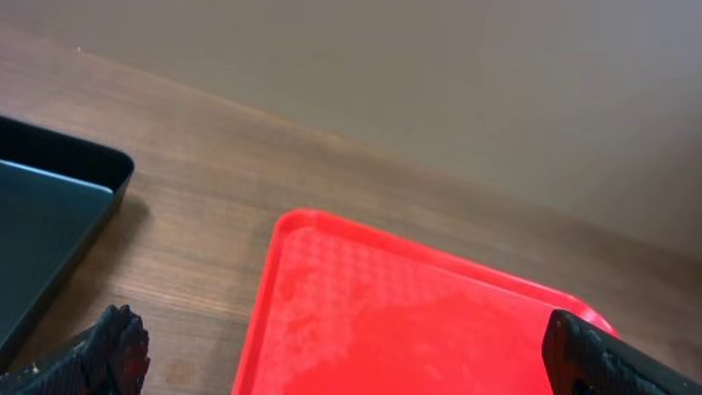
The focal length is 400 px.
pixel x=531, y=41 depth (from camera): 57 centimeters.
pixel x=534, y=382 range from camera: 37 centimeters.
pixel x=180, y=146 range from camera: 45 centimeters.
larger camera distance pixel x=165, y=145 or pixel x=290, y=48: Pixel x=290, y=48.
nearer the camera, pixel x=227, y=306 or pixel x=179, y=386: Pixel x=179, y=386.
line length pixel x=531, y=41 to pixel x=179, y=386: 60 centimeters.
